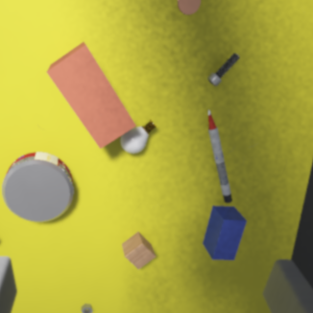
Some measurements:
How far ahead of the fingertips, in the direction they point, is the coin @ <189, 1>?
34.6 cm
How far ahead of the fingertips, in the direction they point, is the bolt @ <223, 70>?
33.2 cm
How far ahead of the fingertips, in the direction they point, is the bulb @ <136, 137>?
29.3 cm
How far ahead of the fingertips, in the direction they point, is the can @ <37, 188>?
26.7 cm
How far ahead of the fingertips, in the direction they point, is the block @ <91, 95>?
25.8 cm
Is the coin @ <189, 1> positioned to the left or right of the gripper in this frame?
right
